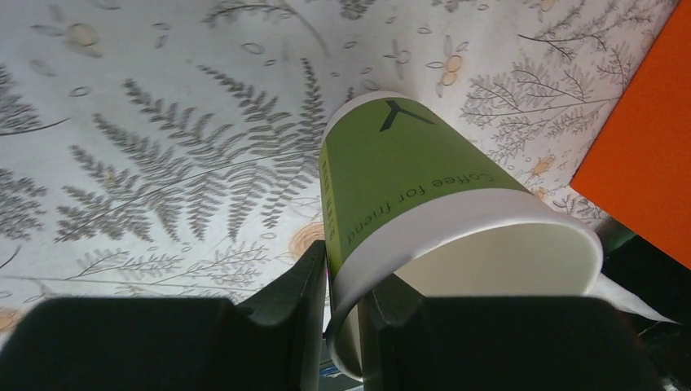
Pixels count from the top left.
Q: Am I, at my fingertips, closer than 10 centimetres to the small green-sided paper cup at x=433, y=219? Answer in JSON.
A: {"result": true}
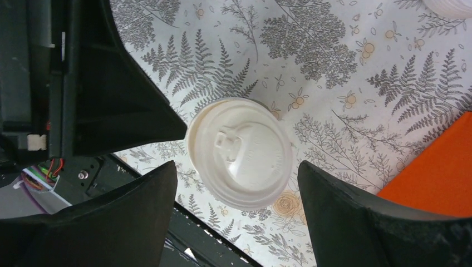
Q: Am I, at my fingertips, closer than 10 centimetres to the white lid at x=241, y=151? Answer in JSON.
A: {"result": true}
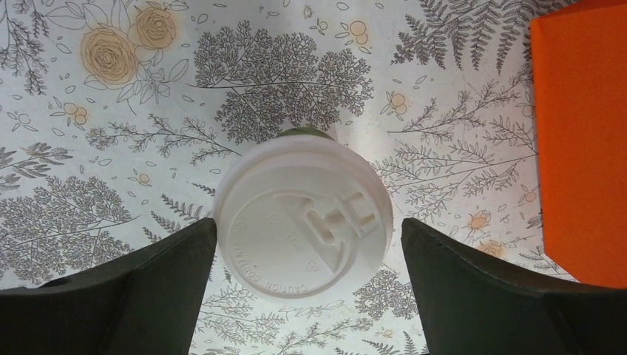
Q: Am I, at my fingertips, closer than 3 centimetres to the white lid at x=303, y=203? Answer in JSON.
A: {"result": true}
